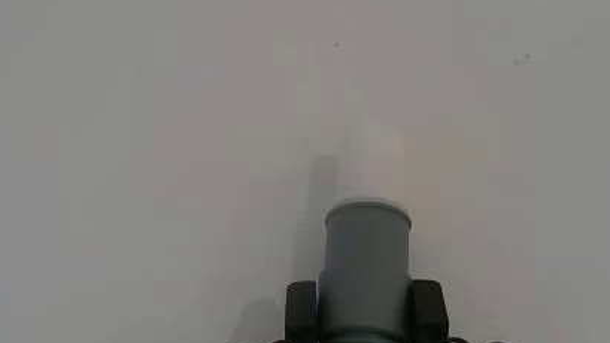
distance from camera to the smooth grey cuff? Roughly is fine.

17 centimeters

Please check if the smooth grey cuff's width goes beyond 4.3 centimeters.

Nope

